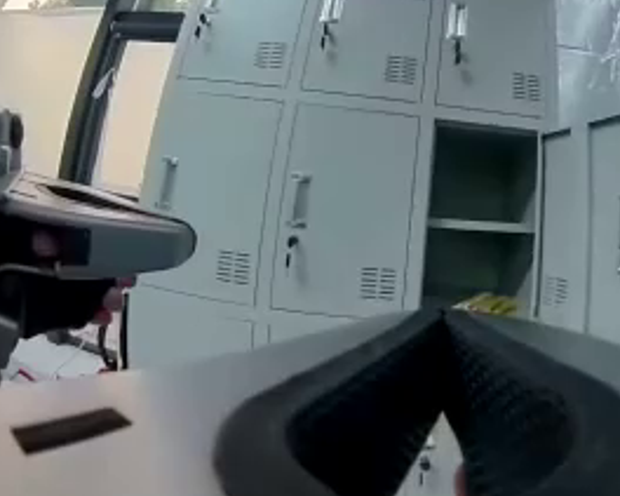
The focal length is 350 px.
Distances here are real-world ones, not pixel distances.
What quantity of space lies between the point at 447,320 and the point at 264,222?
65.0 cm

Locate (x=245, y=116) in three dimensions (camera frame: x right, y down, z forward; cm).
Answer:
(-14.3, -25.8, 72.8)

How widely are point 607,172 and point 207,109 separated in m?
0.80

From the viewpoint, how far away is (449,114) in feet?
2.13

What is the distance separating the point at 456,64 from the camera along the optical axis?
633mm

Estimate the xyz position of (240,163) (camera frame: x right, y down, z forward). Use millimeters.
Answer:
(-143, -163, 738)

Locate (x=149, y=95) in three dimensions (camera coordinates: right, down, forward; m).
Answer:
(-0.787, -0.643, 1.614)

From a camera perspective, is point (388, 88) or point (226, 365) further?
point (388, 88)

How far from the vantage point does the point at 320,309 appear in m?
0.74

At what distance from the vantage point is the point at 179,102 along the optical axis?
29.72 inches

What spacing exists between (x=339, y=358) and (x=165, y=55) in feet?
6.17

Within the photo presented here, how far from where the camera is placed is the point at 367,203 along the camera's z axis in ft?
2.29

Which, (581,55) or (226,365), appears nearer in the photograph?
(226,365)

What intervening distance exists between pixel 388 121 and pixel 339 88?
0.409ft

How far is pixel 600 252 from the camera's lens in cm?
49.1

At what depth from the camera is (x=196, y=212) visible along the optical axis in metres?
0.77

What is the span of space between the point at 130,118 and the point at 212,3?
1.10 meters

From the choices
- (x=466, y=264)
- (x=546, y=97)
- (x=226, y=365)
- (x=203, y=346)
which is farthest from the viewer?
(x=466, y=264)

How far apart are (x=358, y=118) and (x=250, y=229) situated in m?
0.31

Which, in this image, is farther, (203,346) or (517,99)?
(203,346)

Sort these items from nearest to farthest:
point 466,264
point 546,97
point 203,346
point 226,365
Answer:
point 226,365 < point 546,97 < point 203,346 < point 466,264

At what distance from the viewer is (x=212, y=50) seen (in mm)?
731

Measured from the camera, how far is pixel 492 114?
2.073 ft
